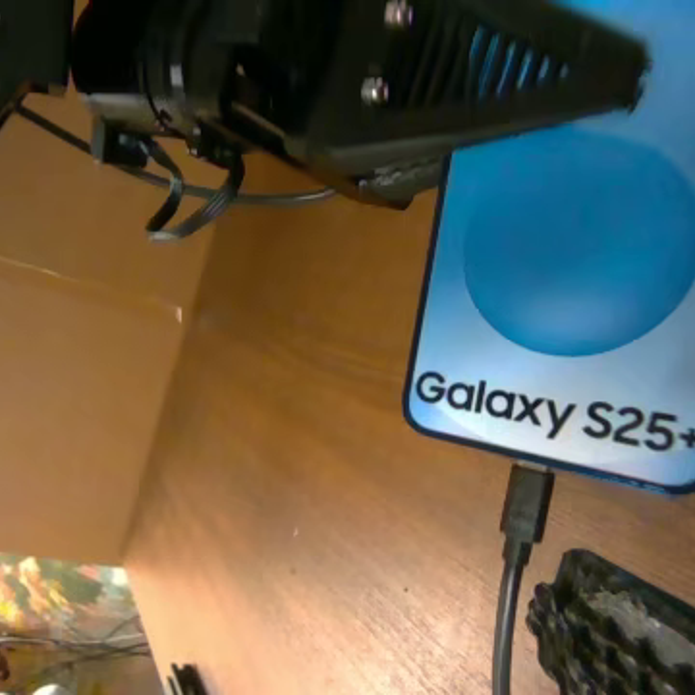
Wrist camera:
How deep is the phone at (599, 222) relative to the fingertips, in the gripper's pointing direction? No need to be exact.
0.08 m
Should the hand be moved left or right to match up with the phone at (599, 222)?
right
